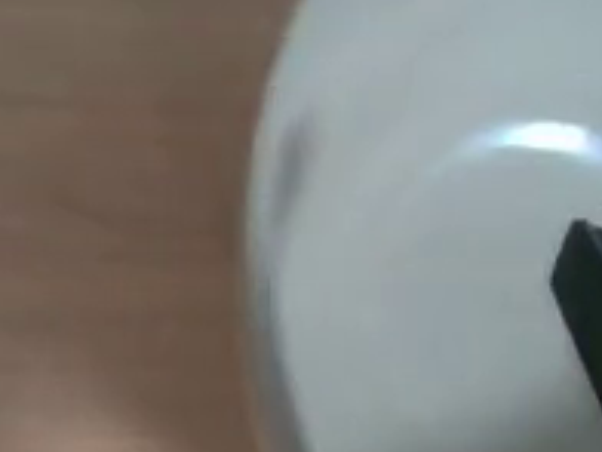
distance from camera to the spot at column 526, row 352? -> about 20 centimetres
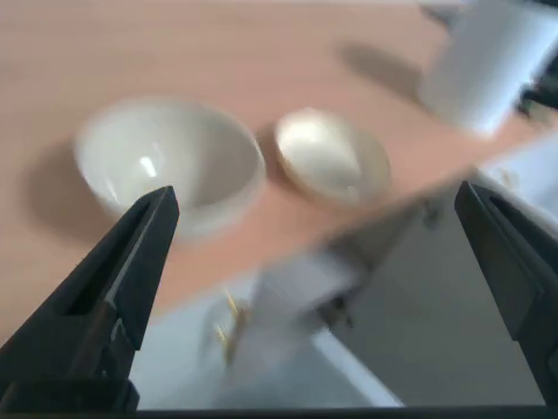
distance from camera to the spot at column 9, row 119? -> about 38 centimetres
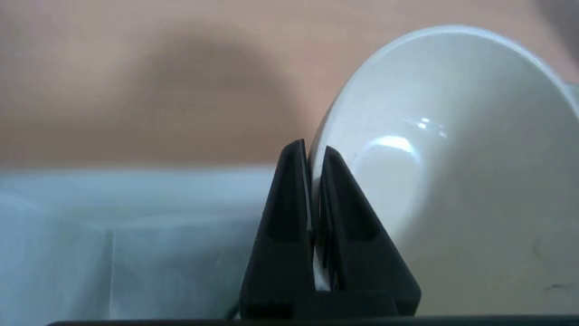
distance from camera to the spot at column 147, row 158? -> about 25 centimetres
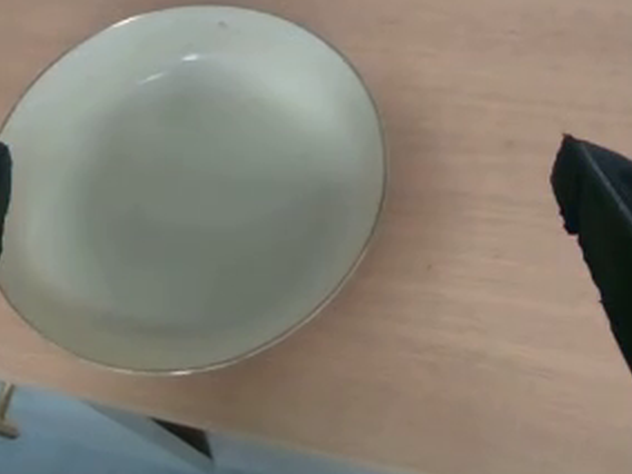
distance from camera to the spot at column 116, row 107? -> about 30 centimetres
